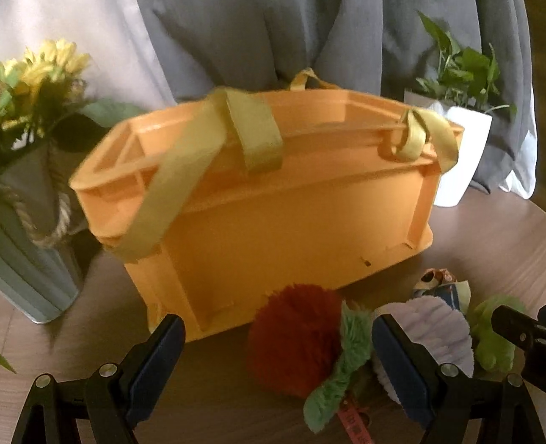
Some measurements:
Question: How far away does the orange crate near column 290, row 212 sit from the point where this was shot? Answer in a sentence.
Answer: The scene depth at the orange crate near column 290, row 212 is 15.9 cm.

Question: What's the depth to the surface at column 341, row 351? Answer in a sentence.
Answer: The distance between the lens and the surface at column 341, row 351 is 11.9 cm.

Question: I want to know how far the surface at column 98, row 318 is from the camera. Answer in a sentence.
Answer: The distance from the camera to the surface at column 98, row 318 is 19.5 cm.

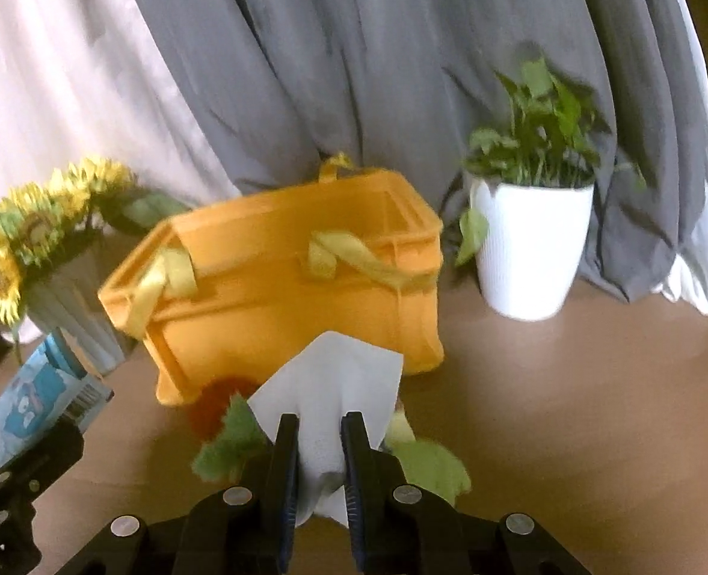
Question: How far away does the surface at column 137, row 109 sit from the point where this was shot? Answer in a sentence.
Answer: The scene depth at the surface at column 137, row 109 is 37.0 cm.

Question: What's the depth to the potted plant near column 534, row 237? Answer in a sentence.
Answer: The distance between the lens and the potted plant near column 534, row 237 is 31.7 cm.

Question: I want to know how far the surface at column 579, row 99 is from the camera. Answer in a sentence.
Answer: The distance from the camera to the surface at column 579, row 99 is 32.9 cm.

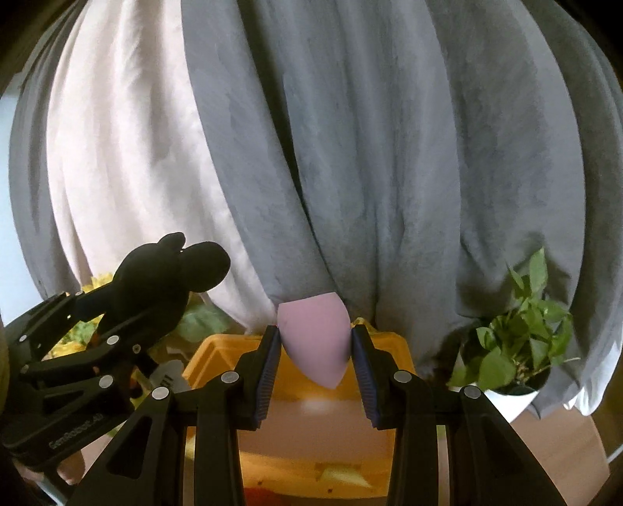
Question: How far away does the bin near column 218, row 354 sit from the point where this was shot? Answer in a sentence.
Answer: The scene depth at the bin near column 218, row 354 is 32.8 cm.

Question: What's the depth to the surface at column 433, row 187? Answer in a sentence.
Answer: The distance between the lens and the surface at column 433, row 187 is 20.9 cm.

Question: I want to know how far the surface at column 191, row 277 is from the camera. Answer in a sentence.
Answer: The distance from the camera to the surface at column 191, row 277 is 13.0 cm.

